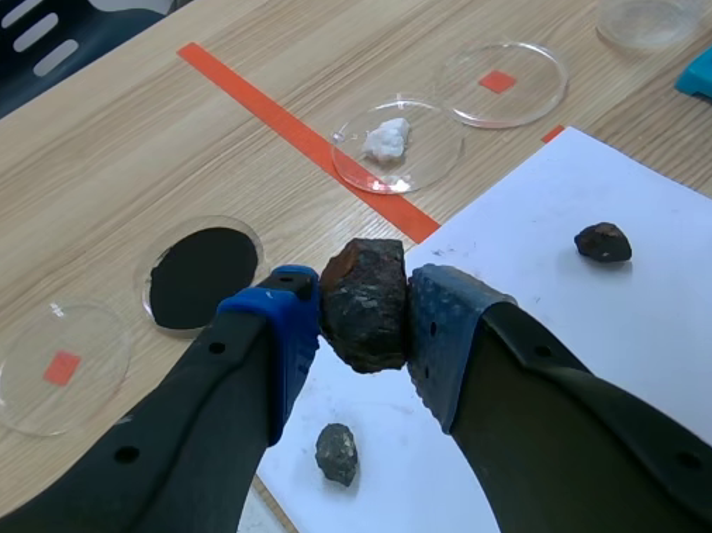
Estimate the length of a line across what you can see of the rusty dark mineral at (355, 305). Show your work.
Real span ~ 2.2 cm
Edges: (321, 305), (405, 305)
Span in the image = 405 - 321 = 84 px
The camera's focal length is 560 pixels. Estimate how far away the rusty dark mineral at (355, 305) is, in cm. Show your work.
Distance from the camera = focal length * real span / span in the image = 560 * 2.2 / 84 = 14.7 cm
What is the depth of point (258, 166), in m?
0.40
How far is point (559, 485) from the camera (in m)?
0.09
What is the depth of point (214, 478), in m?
0.09
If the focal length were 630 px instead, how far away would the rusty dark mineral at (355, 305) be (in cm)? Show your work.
Distance from the camera = focal length * real span / span in the image = 630 * 2.2 / 84 = 16.5 cm
